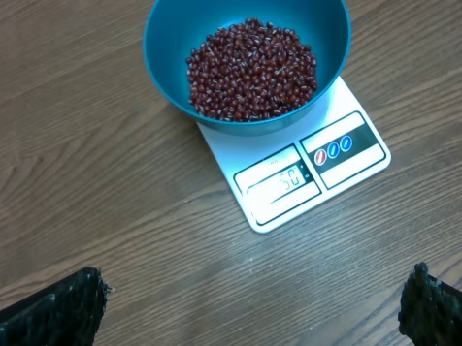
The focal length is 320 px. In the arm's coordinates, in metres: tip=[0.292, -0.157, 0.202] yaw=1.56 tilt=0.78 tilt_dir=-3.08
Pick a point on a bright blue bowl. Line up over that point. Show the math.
Bright blue bowl: pixel (184, 19)
Spot straight below the gripper: (271, 281)
Offset right in the picture ~ -0.079 m
Offset up in the picture ~ 0.232 m
Picture right, in the arm's axes = (cos(yaw), sin(yaw)) = (cos(1.56), sin(1.56)) = (0.011, 1.000)
Picture up, in the arm's axes = (-sin(yaw), cos(yaw)) = (-1.000, 0.011)
Move = offset right * picture right + offset up * picture up = -0.079 * (0.011, 1.000) + 0.232 * (-1.000, 0.011) = (-0.233, -0.076) m
Target = tip + move = (0.292, -0.157) + (-0.233, -0.076) = (0.059, -0.233) m
Length of the move = sqrt((-0.233)**2 + (-0.076)**2) = 0.245 m
Lined up before moving (within 0.02 m)? 0.245 >= 0.02, so no
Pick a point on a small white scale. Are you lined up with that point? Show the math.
Small white scale: pixel (288, 168)
Spot straight below the gripper: (271, 281)
Offset right in the picture ~ 0.017 m
Offset up in the picture ~ 0.104 m
Picture right, in the arm's axes = (cos(yaw), sin(yaw)) = (cos(1.56), sin(1.56)) = (0.011, 1.000)
Picture up, in the arm's axes = (-sin(yaw), cos(yaw)) = (-1.000, 0.011)
Move = offset right * picture right + offset up * picture up = 0.017 * (0.011, 1.000) + 0.104 * (-1.000, 0.011) = (-0.104, 0.018) m
Target = tip + move = (0.292, -0.157) + (-0.104, 0.018) = (0.188, -0.139) m
Length of the move = sqrt((-0.104)**2 + 0.018**2) = 0.106 m
Lined up (within 0.02 m)? 0.106 >= 0.02, so no
